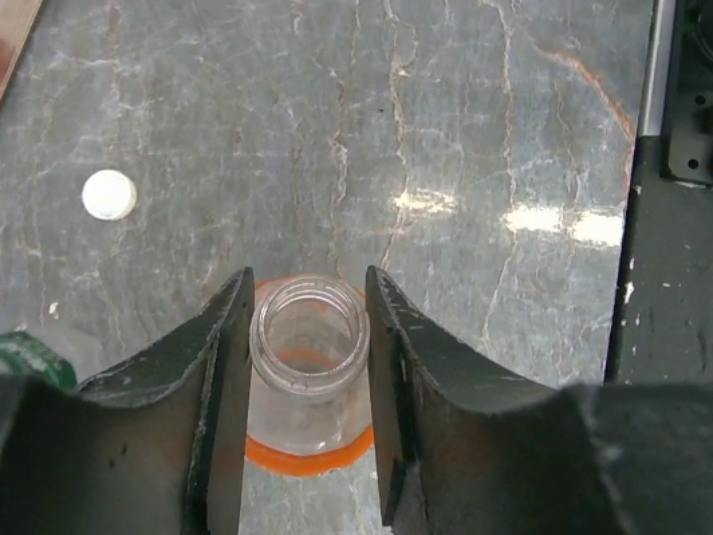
The small white round plastic cap seen at (110, 196) less wide than 0.017 meters? Answer in JSON. -> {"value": false}
the depth at the small white round plastic cap seen at (110, 196)? Answer in meters. Answer in JSON. -> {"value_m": 0.343}
